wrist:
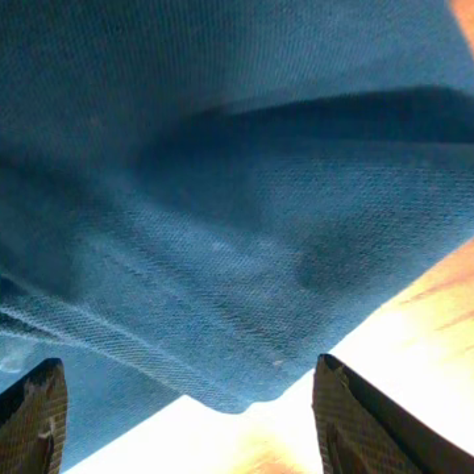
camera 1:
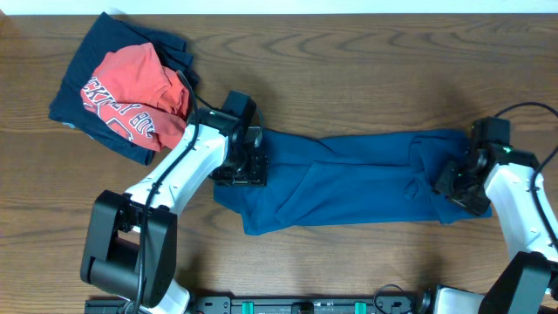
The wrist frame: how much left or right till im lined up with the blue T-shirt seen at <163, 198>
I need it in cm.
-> 0.7 cm to the left
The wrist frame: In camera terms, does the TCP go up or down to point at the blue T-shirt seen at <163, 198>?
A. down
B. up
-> B
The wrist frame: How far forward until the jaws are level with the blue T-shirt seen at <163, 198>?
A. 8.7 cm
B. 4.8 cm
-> B
